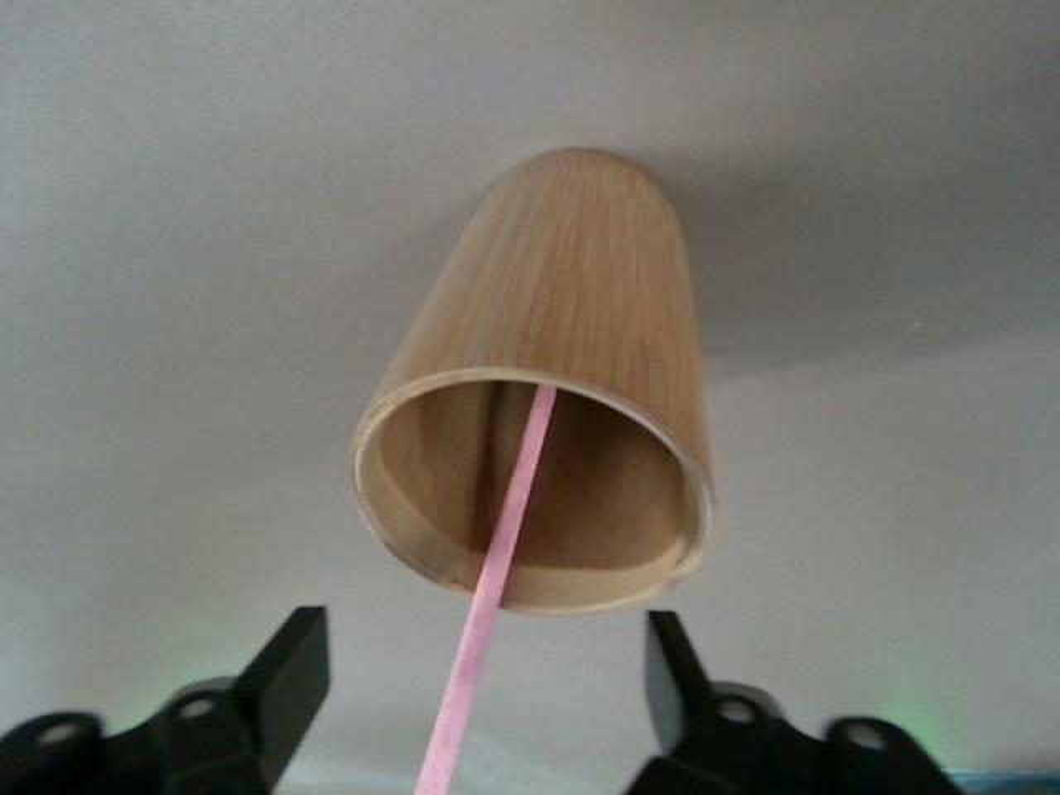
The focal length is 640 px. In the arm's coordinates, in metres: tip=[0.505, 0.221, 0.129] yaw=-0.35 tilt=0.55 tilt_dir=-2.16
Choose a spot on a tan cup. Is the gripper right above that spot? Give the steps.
Tan cup: pixel (565, 290)
Spot straight below the gripper: (491, 633)
Error right in the image ≈ 0.015 m
Error up in the image ≈ 0.080 m
Image right, in the arm's axes = (cos(yaw), sin(yaw)) = (cos(-0.35), sin(-0.35)) = (0.939, -0.343)
Image up, in the arm's axes = (-sin(yaw), cos(yaw)) = (0.343, 0.939)
Move = error right × image right + error up × image up = 0.015 × (0.939, -0.343) + 0.080 × (0.343, 0.939) = (0.042, 0.070) m
Target = tip + move = (0.505, 0.221) + (0.042, 0.070) = (0.547, 0.291) m
Distance to move = √(0.042² + 0.070²) = 0.082 m
Lined up (within 0.02 m)? 0.082 ≥ 0.02, so no
